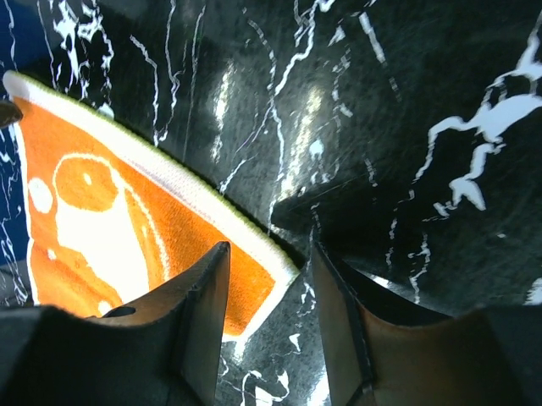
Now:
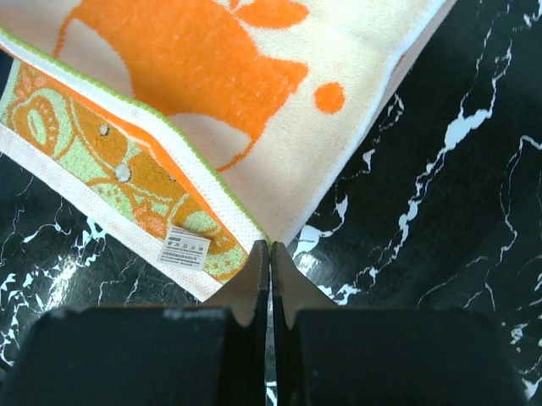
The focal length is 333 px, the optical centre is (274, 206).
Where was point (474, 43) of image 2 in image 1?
[379, 234]
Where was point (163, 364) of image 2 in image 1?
on the gripper
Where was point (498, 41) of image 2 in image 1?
[408, 232]
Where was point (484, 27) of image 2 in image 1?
[387, 216]
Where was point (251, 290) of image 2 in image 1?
on the gripper
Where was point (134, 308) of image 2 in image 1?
on the gripper
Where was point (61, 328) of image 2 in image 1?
on the gripper
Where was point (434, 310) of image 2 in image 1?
on the gripper
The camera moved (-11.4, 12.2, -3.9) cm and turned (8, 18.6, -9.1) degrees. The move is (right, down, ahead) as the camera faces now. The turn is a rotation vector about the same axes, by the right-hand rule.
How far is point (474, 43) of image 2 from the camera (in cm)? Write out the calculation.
In image 1: (379, 234)
Lens distortion: small
Corrected for the turn = (379, 234) rotated by (-8, -18.6, 9.1) degrees = (260, 287)
Parallax in y = 287 - 43 = 244 px
Pixels from centre = 287 - 206 = 81 px
Depth = (focal length * move down - pixels from centre * move ahead) / parallax = (333 * 12.2 - 81 * (-3.9)) / 244 = (4062.6 - (-315.9)) / 244 = 4378.5 / 244 = 17.9 cm
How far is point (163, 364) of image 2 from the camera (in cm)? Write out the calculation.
In image 1: it moves with the camera, so can't triangulate
Depth ~ 3.1 cm
